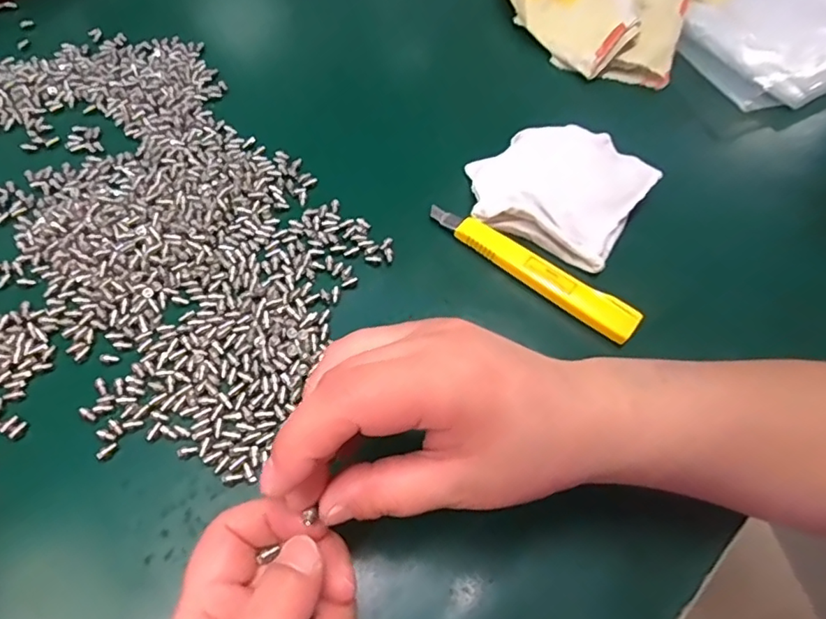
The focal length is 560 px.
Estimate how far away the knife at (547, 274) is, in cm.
33.3
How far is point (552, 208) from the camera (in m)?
0.34
